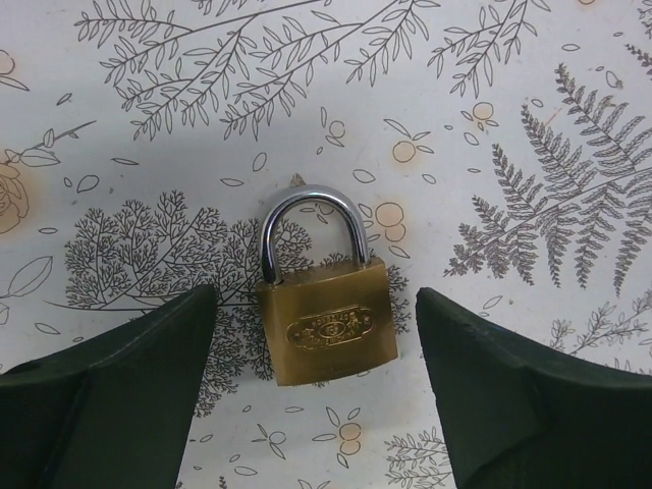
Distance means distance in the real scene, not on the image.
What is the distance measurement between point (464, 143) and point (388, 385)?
10.4cm

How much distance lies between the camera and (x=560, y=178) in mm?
159

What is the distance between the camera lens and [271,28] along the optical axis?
13.4 cm

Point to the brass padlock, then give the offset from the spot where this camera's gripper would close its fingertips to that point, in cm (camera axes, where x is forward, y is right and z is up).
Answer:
(326,321), offset (-0.8, 0.4, -0.8)

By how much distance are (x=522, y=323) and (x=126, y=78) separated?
0.18 meters

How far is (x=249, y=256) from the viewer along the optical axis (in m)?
0.15

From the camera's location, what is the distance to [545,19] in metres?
0.14

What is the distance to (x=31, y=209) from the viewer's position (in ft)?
0.45

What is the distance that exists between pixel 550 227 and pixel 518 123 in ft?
0.15

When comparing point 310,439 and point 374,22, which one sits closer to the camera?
point 374,22

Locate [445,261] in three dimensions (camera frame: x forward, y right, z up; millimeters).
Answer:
(161, 51, -5)

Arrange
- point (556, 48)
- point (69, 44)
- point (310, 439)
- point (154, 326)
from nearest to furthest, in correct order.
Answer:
point (154, 326) < point (69, 44) < point (556, 48) < point (310, 439)

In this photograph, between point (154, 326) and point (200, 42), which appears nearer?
point (154, 326)

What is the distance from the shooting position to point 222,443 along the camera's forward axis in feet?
0.55

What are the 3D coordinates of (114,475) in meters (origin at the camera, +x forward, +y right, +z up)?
(0.079, -0.041, -0.046)

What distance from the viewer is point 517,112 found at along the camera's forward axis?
15.1 cm

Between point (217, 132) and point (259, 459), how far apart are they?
0.14 metres

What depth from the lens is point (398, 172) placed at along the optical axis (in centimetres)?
15.0
